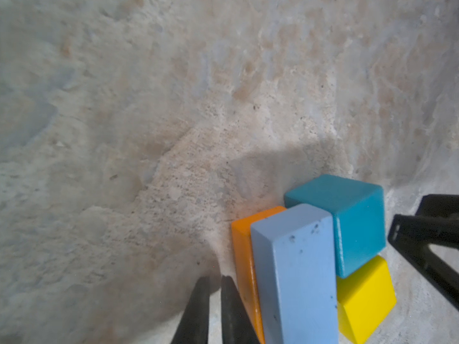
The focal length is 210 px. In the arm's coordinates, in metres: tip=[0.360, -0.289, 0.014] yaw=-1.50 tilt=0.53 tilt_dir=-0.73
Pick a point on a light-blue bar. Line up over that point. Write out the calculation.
Light-blue bar: pixel (298, 276)
Where the gripper would land: (209, 282)
Error right in the image ≈ 0.022 m
Error up in the image ≈ 0.014 m
Image right, in the arm's axes = (cos(yaw), sin(yaw)) = (cos(-1.50), sin(-1.50)) = (0.071, -0.997)
Image up, in the arm's axes = (-sin(yaw), cos(yaw)) = (0.997, 0.071)
Move = error right * image right + error up * image up = 0.022 * (0.071, -0.997) + 0.014 * (0.997, 0.071) = (0.016, -0.021) m
Target = tip + move = (0.360, -0.289) + (0.016, -0.021) = (0.376, -0.310) m
Distance to move = sqrt(0.016^2 + (-0.021)^2) = 0.026 m
Already lined up (within 0.02 m)? 0.026 >= 0.02, so no
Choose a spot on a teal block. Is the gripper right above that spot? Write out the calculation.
Teal block: pixel (351, 223)
Where the gripper would land: (209, 282)
Error right in the image ≈ 0.048 m
Error up in the image ≈ 0.030 m
Image right, in the arm's axes = (cos(yaw), sin(yaw)) = (cos(-1.50), sin(-1.50)) = (0.071, -0.997)
Image up, in the arm's axes = (-sin(yaw), cos(yaw)) = (0.997, 0.071)
Move = error right * image right + error up * image up = 0.048 * (0.071, -0.997) + 0.030 * (0.997, 0.071) = (0.033, -0.046) m
Target = tip + move = (0.360, -0.289) + (0.033, -0.046) = (0.393, -0.335) m
Distance to move = sqrt(0.033^2 + (-0.046)^2) = 0.057 m
Lined up (within 0.02 m)? 0.057 >= 0.02, so no
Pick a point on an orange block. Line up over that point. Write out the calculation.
Orange block: pixel (243, 259)
Where the gripper would land: (209, 282)
Error right in the image ≈ 0.011 m
Error up in the image ≈ 0.013 m
Image right, in the arm's axes = (cos(yaw), sin(yaw)) = (cos(-1.50), sin(-1.50)) = (0.071, -0.997)
Image up, in the arm's axes = (-sin(yaw), cos(yaw)) = (0.997, 0.071)
Move = error right * image right + error up * image up = 0.011 * (0.071, -0.997) + 0.013 * (0.997, 0.071) = (0.014, -0.010) m
Target = tip + move = (0.360, -0.289) + (0.014, -0.010) = (0.374, -0.299) m
Distance to move = sqrt(0.014^2 + (-0.010)^2) = 0.017 m
Already lined up (within 0.02 m)? 0.017 < 0.02, so yes
